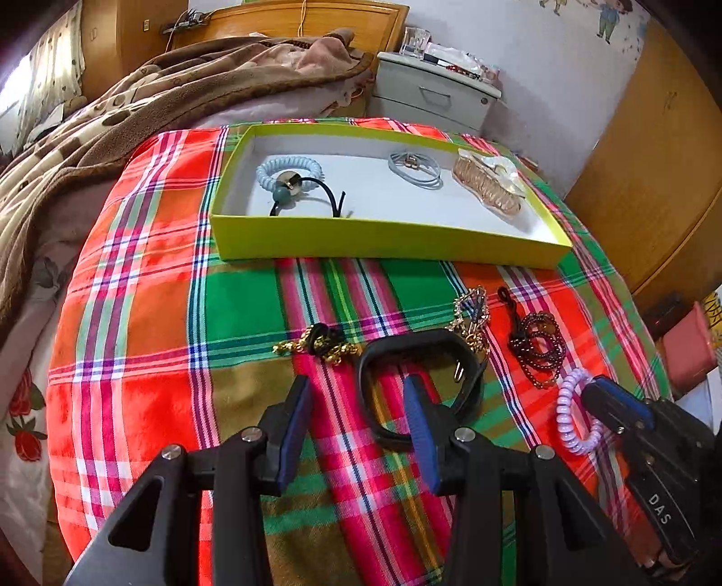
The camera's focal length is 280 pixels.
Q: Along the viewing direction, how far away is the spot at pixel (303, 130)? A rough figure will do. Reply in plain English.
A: The distance from the camera to the spot at pixel (303, 130) is 22 centimeters.
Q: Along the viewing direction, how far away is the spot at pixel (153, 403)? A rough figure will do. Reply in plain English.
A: The distance from the camera to the spot at pixel (153, 403) is 10 centimeters.
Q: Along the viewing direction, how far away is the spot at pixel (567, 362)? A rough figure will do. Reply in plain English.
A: The distance from the camera to the spot at pixel (567, 362) is 16 centimeters.
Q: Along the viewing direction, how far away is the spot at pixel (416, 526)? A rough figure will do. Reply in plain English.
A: The distance from the camera to the spot at pixel (416, 526) is 10 centimeters.
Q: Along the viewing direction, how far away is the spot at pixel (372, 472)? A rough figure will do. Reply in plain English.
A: The distance from the camera to the spot at pixel (372, 472) is 11 centimeters.
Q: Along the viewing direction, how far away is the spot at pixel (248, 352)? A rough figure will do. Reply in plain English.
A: The distance from the camera to the spot at pixel (248, 352) is 13 centimeters.
